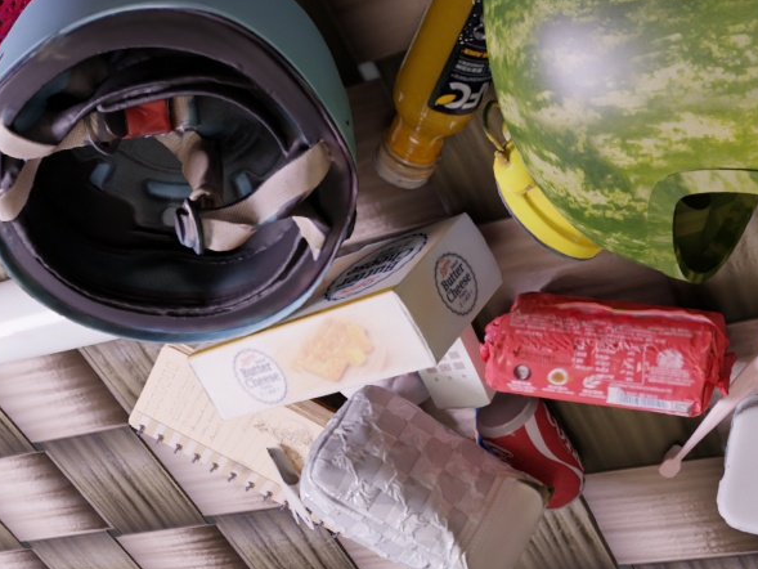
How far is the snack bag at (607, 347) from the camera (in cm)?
80.4
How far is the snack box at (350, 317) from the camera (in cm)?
80.5
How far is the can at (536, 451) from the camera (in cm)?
90.4
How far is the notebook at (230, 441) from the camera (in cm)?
98.1
